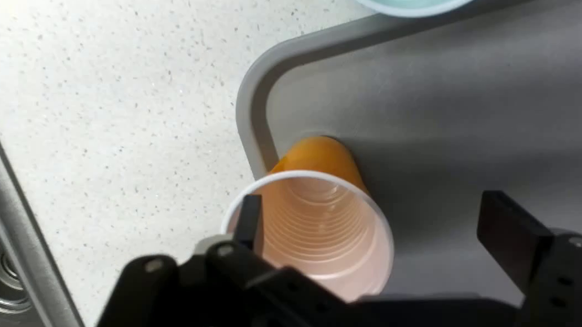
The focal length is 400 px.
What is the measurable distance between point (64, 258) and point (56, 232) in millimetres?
28

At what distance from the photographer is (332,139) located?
30.6 centimetres

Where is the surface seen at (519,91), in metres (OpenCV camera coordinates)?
(0.160, -0.051, 0.284)

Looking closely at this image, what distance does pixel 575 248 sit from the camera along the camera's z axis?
4.46 inches

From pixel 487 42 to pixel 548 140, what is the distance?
86 mm

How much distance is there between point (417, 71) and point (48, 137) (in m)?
0.30

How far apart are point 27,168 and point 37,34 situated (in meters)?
0.12

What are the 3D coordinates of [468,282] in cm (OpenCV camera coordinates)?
(14.9, 10.0, 33.8)

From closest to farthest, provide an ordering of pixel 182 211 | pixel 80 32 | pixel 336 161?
pixel 336 161 < pixel 80 32 < pixel 182 211

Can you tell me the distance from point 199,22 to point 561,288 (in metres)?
0.27

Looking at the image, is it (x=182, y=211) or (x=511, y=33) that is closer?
(x=511, y=33)

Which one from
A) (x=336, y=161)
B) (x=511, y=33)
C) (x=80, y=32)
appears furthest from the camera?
(x=80, y=32)

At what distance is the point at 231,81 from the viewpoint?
1.006ft

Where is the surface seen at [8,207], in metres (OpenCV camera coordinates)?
(-0.256, 0.040, 0.368)

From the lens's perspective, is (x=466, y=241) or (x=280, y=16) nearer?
(x=280, y=16)

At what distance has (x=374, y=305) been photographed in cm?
9.4

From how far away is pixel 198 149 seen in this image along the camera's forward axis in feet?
1.08

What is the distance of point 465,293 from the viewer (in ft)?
1.12

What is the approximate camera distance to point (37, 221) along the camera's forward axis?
37.2 cm

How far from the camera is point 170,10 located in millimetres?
293

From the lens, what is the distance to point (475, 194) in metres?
0.31

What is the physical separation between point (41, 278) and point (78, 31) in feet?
0.80
